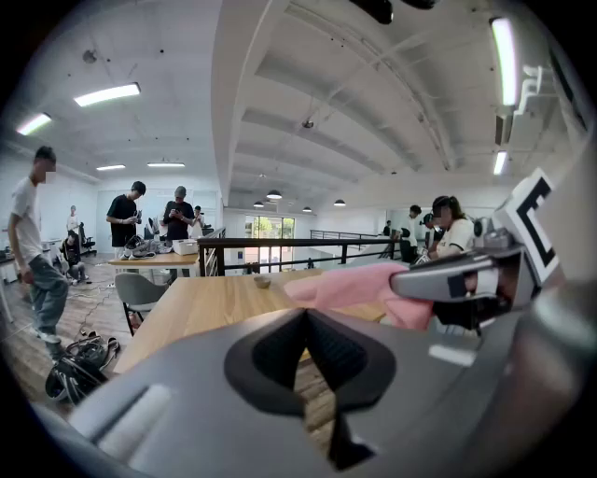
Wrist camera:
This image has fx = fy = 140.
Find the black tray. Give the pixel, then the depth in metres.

I can't see the black tray here.

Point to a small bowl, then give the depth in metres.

(263, 279), 0.91 m

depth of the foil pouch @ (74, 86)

I don't see any foil pouch in this image.

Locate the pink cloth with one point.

(359, 288)

